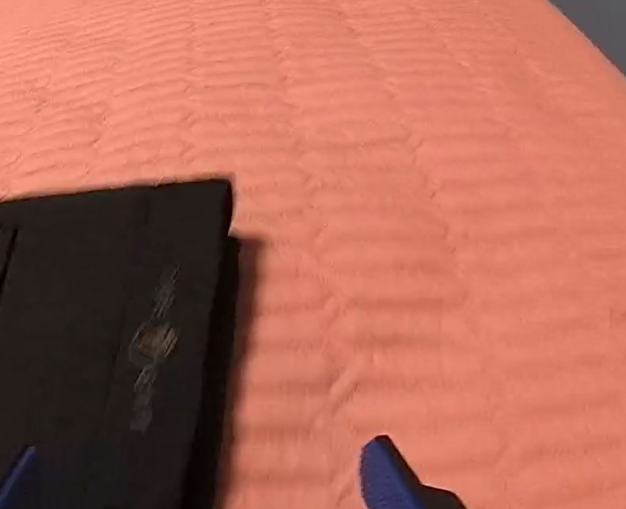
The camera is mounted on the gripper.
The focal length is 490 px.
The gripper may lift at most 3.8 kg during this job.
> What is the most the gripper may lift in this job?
3.8 kg
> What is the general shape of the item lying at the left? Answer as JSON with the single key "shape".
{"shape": "rectangular"}
> From the camera, how far is the surface at (424, 180)? Reply in plain English.
The depth is 0.278 m.
> What's the as-the-crow-flies distance from the surface at (306, 455) to the orange bedspread at (479, 239)? Reply in plain English.
roughly 0.143 m
> I need to know: is the surface at (267, 391) over 0.1 m from the camera? Return a boolean.
True
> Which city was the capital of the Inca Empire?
Cusco was the capital of the Inca Empire.
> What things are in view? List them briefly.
Black flat item with a logo, coral quilted cover, blue gripper tips
> Estimate the distance between the camera and the orange bedspread at (479, 239). Reply in plain English.
It's roughly 0.251 m from the lens.
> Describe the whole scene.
A flat black item with a faded emblem lies on a coral-coloured quilted cover with a wavy texture. The blue tips of a gripper show along the bottom edge. A bit of grey is visible in the top right corner.
